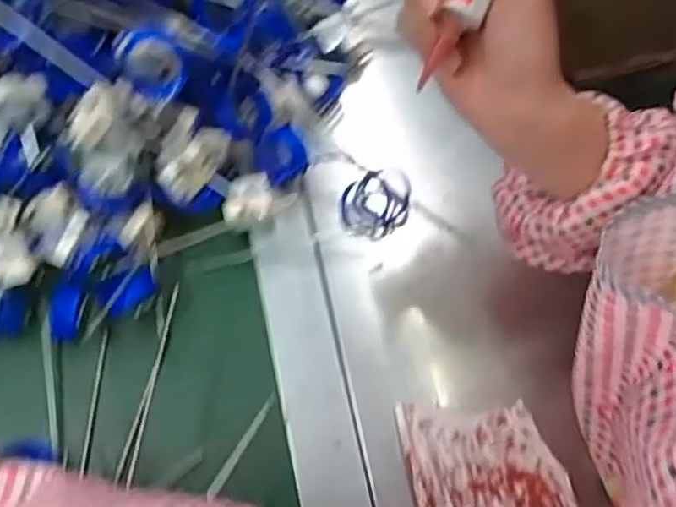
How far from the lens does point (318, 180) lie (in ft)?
1.772

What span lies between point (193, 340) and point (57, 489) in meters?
0.205

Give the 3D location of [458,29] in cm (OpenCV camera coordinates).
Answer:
(5.9, -11.0, 32.4)

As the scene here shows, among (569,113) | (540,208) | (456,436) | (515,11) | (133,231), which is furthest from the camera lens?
(133,231)

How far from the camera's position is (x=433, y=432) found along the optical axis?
0.457 metres

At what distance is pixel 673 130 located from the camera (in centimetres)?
36.0

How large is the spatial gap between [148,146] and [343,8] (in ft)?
0.724

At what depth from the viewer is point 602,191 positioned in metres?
0.360

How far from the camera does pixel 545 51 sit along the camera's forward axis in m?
0.315

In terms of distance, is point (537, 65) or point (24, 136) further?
point (24, 136)

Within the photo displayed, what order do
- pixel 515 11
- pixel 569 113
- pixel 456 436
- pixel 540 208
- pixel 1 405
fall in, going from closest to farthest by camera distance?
1. pixel 515 11
2. pixel 569 113
3. pixel 540 208
4. pixel 456 436
5. pixel 1 405

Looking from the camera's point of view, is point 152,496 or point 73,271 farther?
point 73,271

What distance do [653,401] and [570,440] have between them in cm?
24.4

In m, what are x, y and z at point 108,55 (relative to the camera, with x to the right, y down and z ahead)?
(-0.163, -0.140, 0.471)

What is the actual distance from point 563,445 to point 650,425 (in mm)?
252

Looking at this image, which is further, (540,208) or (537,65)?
(540,208)

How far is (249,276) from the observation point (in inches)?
20.37

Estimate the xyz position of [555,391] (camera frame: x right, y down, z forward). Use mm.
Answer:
(165, 105, 498)

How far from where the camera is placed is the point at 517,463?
1.456 feet

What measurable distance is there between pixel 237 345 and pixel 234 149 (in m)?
0.156

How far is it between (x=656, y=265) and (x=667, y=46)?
1.188 meters

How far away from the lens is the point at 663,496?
0.733ft

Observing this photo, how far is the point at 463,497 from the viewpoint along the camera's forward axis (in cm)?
44.2
